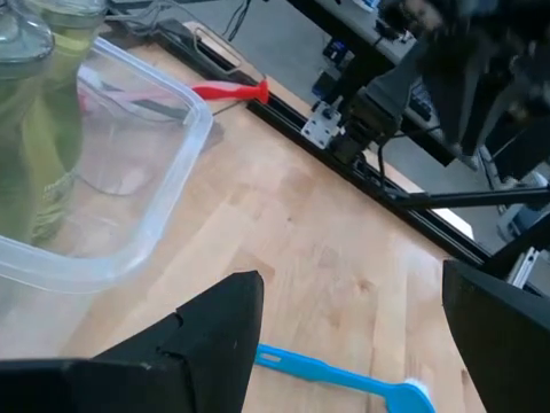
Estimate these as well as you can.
Which side of the fingers is the brush handle on, and how far over in cm? Leave out the unit. Use signs: + is right.

-1.9

The gripper tips — how far from the blue long-handled brush in cm? Leave out the unit.

31.3

How far past the fingertips, in the pointing direction, is the brush handle in cm? Leave out the unit.

17.3

On the wrist camera, does the arm need to shift up or down to be pointed dead at the brush handle?

down

